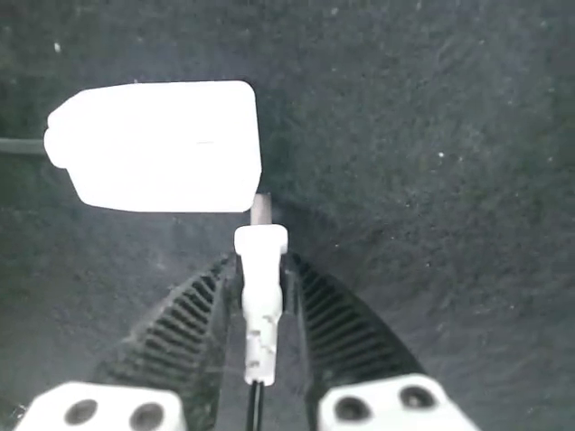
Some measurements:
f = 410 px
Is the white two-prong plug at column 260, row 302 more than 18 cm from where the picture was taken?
No
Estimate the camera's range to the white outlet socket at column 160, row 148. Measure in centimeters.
9.6 cm
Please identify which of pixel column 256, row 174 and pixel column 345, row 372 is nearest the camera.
Pixel column 345, row 372
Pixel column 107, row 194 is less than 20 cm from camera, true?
Yes
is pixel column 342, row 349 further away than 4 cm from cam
Yes
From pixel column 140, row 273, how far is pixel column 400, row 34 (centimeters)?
11.3 cm
